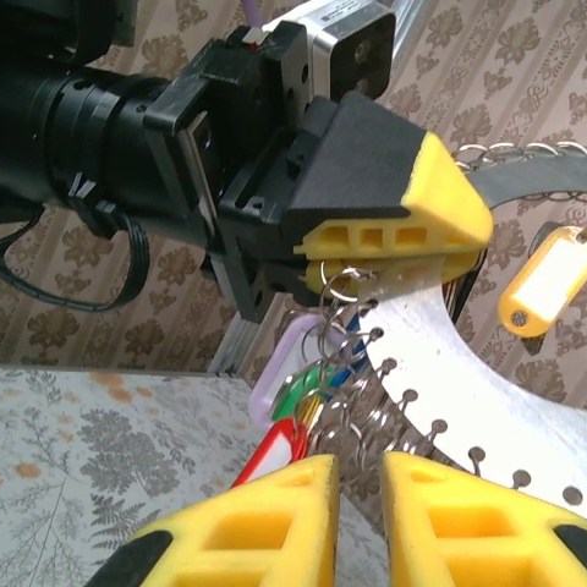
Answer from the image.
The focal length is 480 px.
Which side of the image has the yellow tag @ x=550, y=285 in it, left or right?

right

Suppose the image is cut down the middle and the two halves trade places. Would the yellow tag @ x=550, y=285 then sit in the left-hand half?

yes

